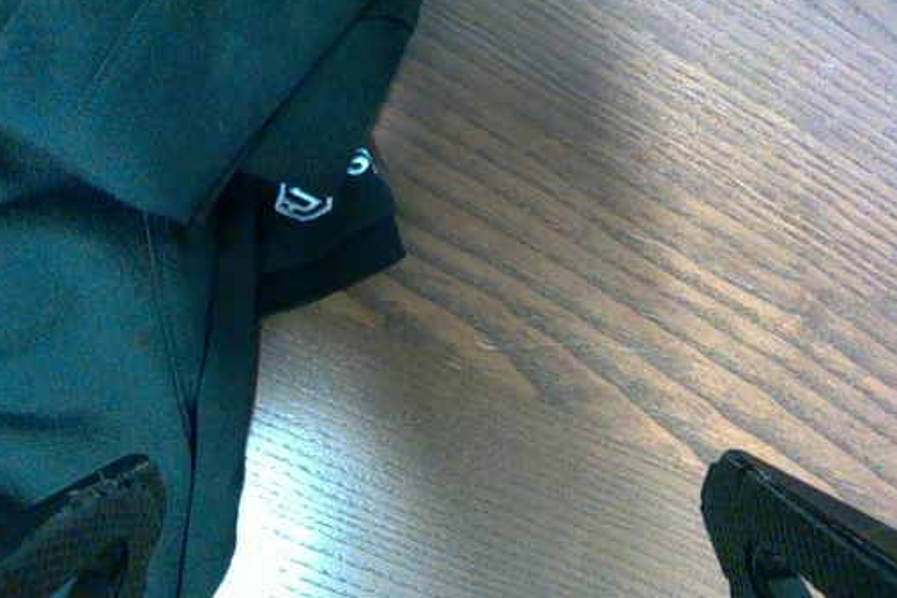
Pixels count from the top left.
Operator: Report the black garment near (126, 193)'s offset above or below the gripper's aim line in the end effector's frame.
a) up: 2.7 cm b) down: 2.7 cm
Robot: a)
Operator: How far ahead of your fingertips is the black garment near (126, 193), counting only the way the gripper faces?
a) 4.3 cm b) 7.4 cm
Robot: b)
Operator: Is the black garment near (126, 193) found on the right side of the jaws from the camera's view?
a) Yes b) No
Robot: b)
